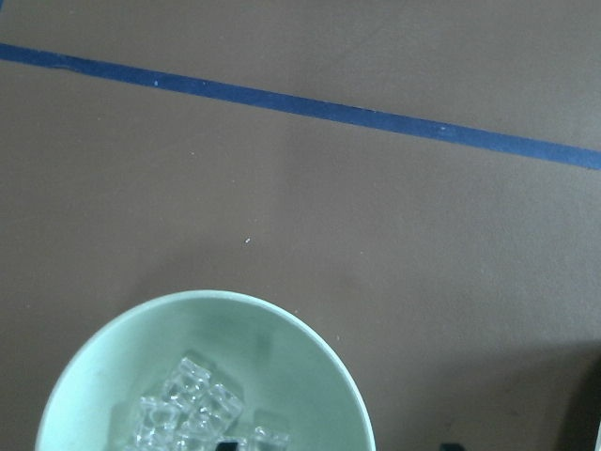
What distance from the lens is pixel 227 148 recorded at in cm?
24.2

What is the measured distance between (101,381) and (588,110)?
281 millimetres

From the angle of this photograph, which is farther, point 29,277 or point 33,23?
point 33,23

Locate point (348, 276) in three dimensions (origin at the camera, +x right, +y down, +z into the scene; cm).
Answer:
(2.5, 2.8, 22.9)

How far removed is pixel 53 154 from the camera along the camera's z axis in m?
0.247

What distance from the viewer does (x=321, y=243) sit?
0.761 ft

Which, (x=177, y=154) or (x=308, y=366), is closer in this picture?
(x=308, y=366)

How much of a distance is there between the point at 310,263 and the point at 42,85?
18.8 cm

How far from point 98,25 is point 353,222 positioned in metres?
0.190

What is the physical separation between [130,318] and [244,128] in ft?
0.389

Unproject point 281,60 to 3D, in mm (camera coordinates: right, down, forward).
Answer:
(-12, -93, 247)

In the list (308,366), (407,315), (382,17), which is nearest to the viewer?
(308,366)

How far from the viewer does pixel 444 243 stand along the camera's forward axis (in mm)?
229

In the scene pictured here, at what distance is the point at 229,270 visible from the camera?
0.763 ft

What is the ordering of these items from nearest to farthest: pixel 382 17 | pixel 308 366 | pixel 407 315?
pixel 308 366, pixel 407 315, pixel 382 17

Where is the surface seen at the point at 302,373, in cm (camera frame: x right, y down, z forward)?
(0.1, 7.1, 20.7)

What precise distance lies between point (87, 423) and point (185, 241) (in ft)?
0.316

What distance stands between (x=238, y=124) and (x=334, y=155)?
2.23 inches

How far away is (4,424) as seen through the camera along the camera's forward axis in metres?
0.228

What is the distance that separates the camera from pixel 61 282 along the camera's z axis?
237 millimetres

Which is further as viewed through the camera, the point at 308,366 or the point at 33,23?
the point at 33,23

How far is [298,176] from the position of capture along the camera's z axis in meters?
0.238

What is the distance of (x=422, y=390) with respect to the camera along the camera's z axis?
220 mm
